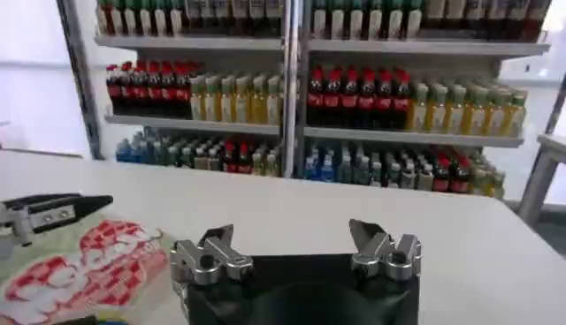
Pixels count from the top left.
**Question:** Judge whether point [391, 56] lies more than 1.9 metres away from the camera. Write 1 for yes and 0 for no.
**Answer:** 0

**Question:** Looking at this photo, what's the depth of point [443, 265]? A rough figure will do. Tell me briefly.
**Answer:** Around 0.4 metres.

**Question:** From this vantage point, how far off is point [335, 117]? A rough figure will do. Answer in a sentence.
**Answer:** It's roughly 1.3 metres from the lens.

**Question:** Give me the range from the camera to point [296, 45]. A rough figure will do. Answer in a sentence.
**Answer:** It's 1.1 metres away.

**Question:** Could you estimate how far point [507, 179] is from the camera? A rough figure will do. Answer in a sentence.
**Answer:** I'd estimate 1.6 metres.

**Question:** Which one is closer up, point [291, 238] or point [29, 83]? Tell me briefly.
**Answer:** Point [291, 238], I think.

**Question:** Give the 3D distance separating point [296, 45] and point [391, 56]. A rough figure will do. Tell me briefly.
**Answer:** ~0.6 metres

